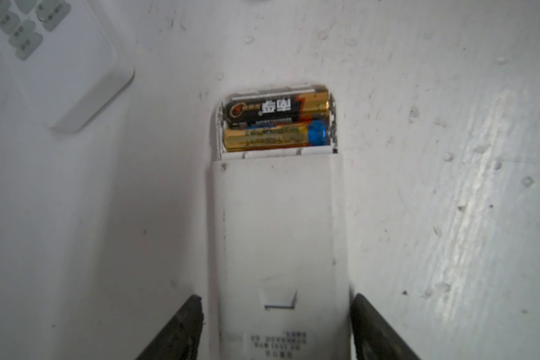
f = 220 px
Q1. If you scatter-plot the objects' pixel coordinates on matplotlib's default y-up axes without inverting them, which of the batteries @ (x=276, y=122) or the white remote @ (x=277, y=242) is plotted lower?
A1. The batteries

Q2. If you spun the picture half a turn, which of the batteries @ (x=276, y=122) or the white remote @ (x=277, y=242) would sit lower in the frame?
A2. The batteries

